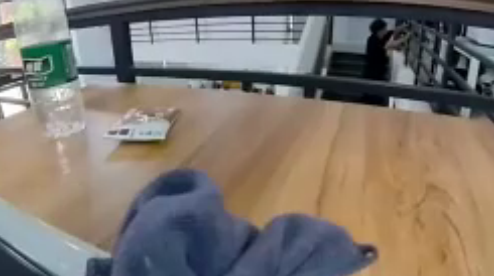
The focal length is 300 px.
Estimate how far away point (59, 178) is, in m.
0.377
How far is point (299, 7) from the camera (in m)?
0.639
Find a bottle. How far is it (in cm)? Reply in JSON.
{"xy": [39, 17], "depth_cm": 42.3}
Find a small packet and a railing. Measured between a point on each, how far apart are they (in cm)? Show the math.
Small packet: pixel (142, 123), depth ≈ 46.9 cm
Railing: pixel (442, 13), depth ≈ 49.6 cm
Difference in the image plane ≈ 62.0 cm
Depth difference = 49.6 − 46.9 = 2.7 cm
Distance = √(difference in the image plane² + depth difference²) = √(62.0² + 2.7²) = 62.1 cm
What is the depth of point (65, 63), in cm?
46.4
